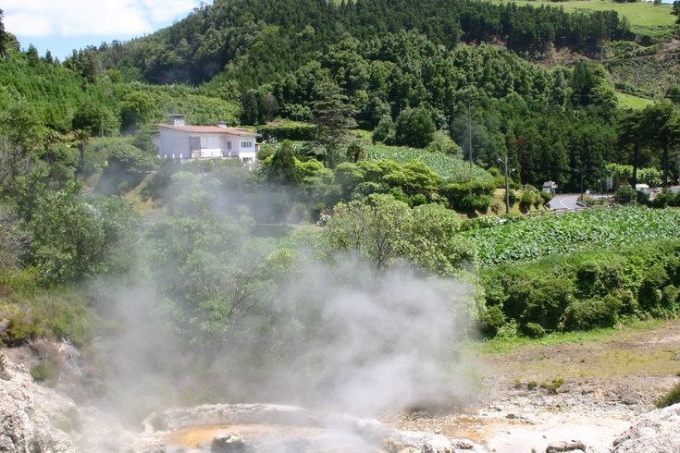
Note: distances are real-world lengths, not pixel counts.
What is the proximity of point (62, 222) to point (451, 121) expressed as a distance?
185 ft

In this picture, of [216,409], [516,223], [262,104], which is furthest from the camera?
[262,104]

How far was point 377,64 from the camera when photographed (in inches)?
3142

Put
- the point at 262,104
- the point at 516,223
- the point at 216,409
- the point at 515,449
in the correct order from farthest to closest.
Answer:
the point at 262,104, the point at 516,223, the point at 216,409, the point at 515,449

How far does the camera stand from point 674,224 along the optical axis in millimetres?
35957

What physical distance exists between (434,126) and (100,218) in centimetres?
4514

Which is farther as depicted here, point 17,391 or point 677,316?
point 677,316

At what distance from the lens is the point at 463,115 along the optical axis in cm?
6720

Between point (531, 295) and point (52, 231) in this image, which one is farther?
point (531, 295)

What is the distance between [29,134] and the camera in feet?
98.2

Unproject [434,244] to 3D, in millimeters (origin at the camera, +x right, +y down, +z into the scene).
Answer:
(3182, 606, 21708)

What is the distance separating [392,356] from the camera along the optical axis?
20325mm

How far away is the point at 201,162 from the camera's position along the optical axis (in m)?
44.7

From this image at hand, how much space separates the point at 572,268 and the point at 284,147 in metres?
21.6

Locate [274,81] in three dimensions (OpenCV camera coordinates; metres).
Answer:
(-7.63, -16.95, 77.62)

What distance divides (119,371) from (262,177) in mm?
22085

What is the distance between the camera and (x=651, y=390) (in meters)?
19.4

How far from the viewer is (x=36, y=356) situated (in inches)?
699

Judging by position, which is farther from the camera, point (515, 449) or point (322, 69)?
point (322, 69)

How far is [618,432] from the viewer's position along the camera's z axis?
16.7 m

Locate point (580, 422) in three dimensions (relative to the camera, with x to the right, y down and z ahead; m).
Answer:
(6.74, 5.51, 17.66)

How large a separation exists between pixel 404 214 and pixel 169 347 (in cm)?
859

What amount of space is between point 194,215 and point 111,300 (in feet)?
14.4
